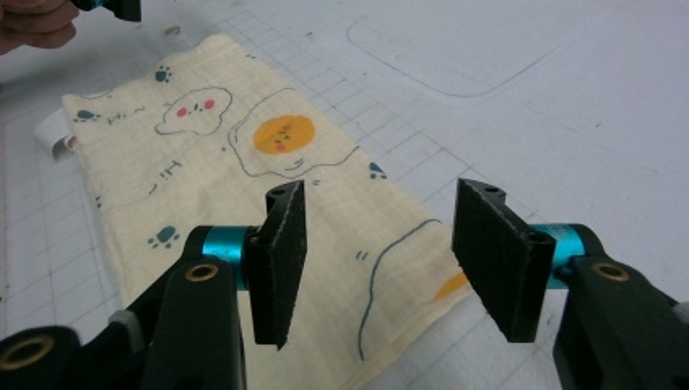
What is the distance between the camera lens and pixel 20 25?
276mm

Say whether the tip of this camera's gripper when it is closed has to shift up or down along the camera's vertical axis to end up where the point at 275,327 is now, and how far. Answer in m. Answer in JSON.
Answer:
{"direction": "down", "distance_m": 0.020}

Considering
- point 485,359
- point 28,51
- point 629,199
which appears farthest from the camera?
point 28,51

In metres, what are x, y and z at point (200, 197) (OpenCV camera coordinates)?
(-0.084, 0.002, 0.207)

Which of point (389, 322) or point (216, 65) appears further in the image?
point (216, 65)

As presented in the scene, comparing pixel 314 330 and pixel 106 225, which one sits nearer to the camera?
pixel 314 330

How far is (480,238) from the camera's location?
0.085 meters

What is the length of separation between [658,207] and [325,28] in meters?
0.263

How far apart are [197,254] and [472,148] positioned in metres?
0.162

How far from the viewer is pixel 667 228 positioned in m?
0.150

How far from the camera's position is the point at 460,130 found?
20.5 cm

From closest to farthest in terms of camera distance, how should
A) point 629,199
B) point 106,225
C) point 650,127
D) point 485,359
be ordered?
point 485,359 < point 629,199 < point 650,127 < point 106,225

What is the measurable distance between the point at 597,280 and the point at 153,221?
8.16 inches

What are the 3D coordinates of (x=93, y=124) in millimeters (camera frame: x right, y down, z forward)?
(-193, -54, 271)

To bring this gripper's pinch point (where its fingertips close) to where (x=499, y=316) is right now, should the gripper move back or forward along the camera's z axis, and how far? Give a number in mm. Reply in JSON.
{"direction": "back", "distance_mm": 37}

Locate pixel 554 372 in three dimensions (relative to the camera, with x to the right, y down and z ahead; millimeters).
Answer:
(75, 63, 125)

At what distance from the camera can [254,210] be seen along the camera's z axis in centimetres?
19.4

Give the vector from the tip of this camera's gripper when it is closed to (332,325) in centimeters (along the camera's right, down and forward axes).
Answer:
(-1.4, 4.9, 3.6)

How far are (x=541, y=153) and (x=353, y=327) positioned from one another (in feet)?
0.434

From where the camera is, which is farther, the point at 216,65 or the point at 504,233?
the point at 216,65

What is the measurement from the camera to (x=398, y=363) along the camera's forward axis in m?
0.135

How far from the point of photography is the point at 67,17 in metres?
0.283

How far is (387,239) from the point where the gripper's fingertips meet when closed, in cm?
6.0

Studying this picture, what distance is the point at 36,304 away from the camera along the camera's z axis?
7.10 inches

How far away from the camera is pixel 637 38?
0.753 feet

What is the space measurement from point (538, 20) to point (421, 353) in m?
0.256

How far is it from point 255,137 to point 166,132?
0.074 m
